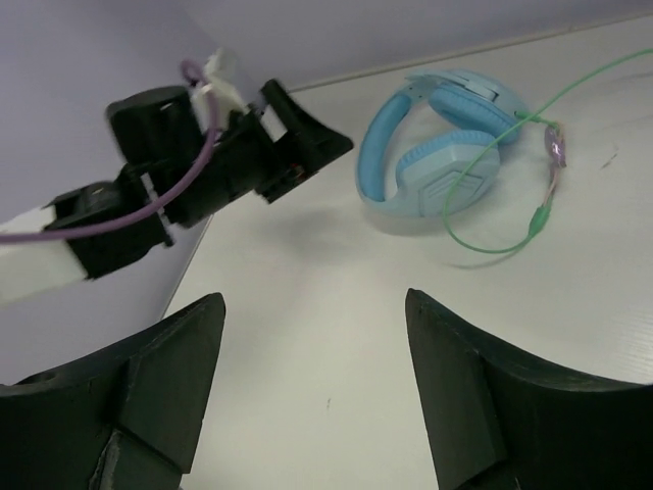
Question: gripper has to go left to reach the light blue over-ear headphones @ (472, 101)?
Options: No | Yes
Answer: No

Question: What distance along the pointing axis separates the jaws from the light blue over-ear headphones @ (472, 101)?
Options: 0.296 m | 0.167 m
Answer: 0.296 m

